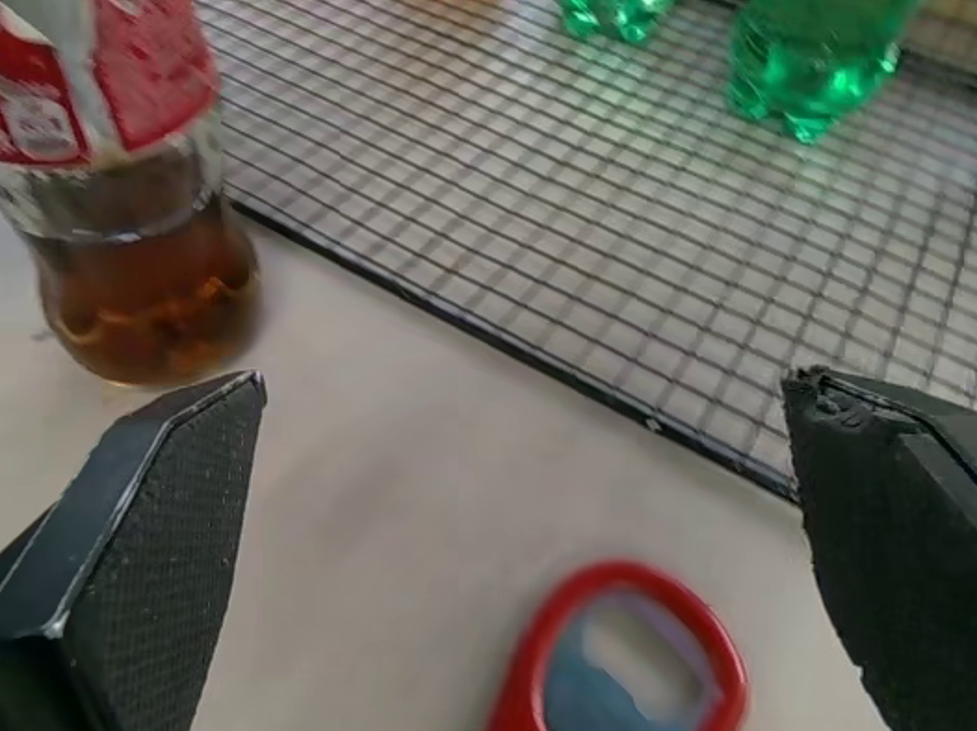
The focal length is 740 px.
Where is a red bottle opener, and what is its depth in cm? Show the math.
Location: (619, 698)
Opposite edges: (509, 666), (743, 666)
Size in the image = 743 - 509 = 234 px
Actual size ≈ 5.1 cm
Distance from the camera = focal length * actual size / size in the image = 740 * 5.1 / 234 = 16.1 cm
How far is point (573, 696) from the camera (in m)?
0.155
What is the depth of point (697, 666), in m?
0.160
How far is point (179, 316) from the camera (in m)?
0.188
